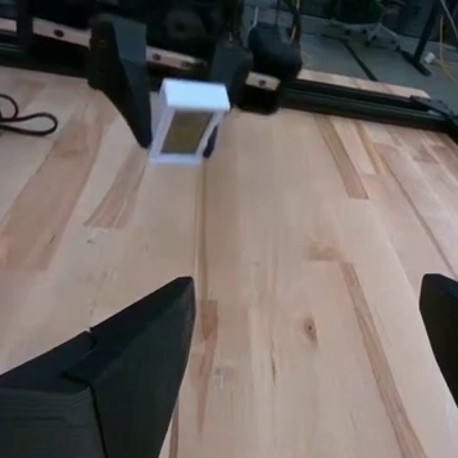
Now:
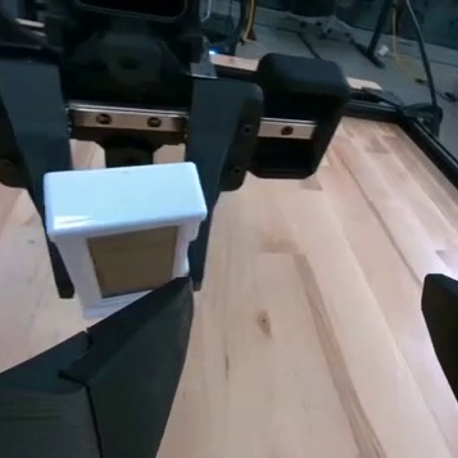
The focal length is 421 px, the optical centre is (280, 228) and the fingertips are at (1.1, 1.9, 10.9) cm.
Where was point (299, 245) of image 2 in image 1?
[345, 254]
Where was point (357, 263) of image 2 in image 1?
[404, 274]
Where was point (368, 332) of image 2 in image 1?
[415, 344]
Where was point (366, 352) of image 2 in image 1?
[413, 364]
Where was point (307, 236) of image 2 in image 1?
[353, 245]
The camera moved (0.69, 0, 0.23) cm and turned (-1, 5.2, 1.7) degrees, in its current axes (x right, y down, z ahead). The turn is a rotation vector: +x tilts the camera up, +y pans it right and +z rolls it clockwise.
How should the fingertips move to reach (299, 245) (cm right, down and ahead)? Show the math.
Match in image 1: (345, 254)
Lens distortion: small
Without the rotation = (345, 254) rotated by (1, -5.2, -1.7) degrees = (307, 245)
Parallax in x = 307 - 299 = 8 px, too small to triangulate
Depth ≈ 34.8 cm
Right of the camera = (x - centre x) × depth / focal length = (299 - 280) × 34.8 / 421 = 1.6 cm
Down from the camera = (y - centre y) × depth / focal length = (245 - 228) × 34.8 / 421 = 1.4 cm
From the fingertips = (right, down, depth) - fingertips = (1.6, 1.4, 34.8) - (1.1, 1.9, 10.9) = (0.5, -0.5, 23.9) cm
Would the fingertips close on that exact spot? no
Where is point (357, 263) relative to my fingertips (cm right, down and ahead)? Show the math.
Match in image 1: (404, 274)
Lens distortion: small
Without the rotation = (404, 274) rotated by (1, -5.2, -1.7) degrees = (364, 263)
Parallax in x = 364 - 357 = 7 px, too small to triangulate
Depth ≈ 34.7 cm
Right of the camera = (x - centre x) × depth / focal length = (357 - 280) × 34.7 / 421 = 6.3 cm
Down from the camera = (y - centre y) × depth / focal length = (263 - 228) × 34.7 / 421 = 2.9 cm
From the fingertips = (right, down, depth) - fingertips = (6.3, 2.9, 34.7) - (1.1, 1.9, 10.9) = (5.2, 1.0, 23.8) cm
Would the fingertips close on that exact spot? no
